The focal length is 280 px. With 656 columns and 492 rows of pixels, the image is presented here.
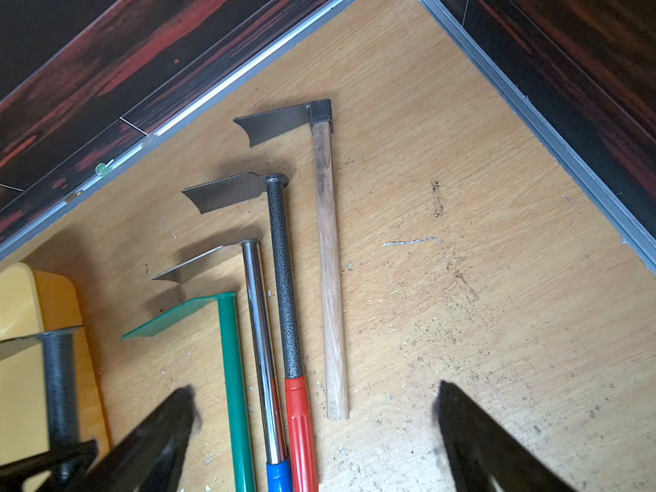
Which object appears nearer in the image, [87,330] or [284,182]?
[284,182]

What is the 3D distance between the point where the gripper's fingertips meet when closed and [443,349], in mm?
252

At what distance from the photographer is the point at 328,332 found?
1.041ft

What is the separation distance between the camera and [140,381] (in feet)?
1.221

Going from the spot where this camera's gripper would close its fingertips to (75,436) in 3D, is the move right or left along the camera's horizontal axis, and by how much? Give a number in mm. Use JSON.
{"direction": "left", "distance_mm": 219}

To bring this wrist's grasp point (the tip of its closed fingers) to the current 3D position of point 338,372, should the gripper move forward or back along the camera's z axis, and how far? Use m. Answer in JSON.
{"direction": "forward", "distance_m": 0.213}

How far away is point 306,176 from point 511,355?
11.83 inches

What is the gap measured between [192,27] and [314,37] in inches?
7.06

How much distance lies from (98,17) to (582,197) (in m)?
0.585

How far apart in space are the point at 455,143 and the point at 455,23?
0.703ft

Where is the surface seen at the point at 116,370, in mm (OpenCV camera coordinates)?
(-312, 170, 384)

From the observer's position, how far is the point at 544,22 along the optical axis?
310 mm

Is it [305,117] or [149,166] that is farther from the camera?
[149,166]

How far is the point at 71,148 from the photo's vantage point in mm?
430

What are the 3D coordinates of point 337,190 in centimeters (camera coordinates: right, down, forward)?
(1.1, -6.9, 36.6)

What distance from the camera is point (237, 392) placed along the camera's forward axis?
32.4 cm

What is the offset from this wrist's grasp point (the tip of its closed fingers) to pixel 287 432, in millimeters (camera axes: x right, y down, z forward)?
(-42, 152, 224)

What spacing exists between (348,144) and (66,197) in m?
0.546

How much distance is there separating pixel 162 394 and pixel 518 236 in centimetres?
47.7

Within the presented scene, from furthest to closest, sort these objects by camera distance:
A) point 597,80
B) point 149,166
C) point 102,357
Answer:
1. point 149,166
2. point 102,357
3. point 597,80

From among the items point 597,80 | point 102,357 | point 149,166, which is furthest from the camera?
point 149,166

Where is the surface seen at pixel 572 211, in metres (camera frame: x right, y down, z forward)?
(0.254, -0.034, 0.307)

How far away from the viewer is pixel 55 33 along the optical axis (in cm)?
30.3

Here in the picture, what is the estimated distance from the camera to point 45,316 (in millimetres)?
347

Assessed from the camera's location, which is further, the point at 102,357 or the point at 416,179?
the point at 102,357

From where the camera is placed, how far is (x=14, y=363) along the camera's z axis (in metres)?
0.422

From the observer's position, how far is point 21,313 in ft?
1.433
